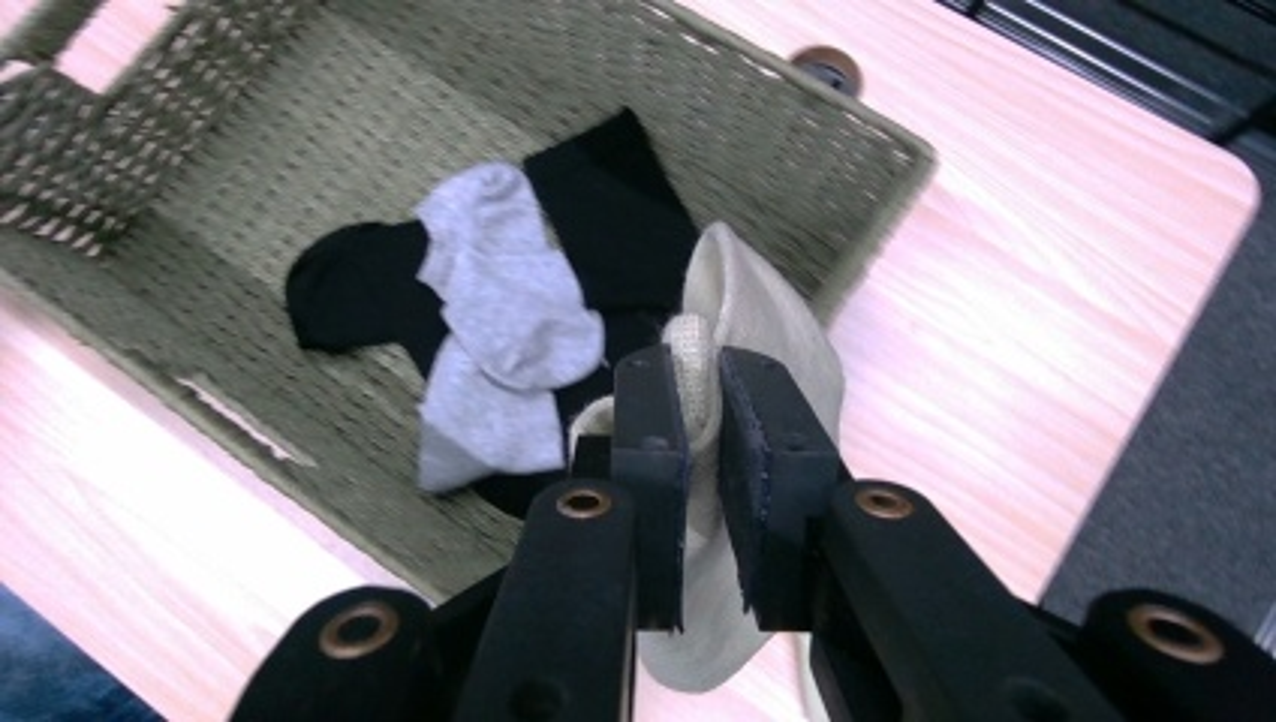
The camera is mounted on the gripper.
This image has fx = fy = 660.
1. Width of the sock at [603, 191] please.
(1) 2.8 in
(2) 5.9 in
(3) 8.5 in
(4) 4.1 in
(1) 2.8 in
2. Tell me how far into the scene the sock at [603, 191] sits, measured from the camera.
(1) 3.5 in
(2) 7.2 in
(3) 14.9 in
(3) 14.9 in
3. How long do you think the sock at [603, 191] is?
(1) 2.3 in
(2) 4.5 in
(2) 4.5 in
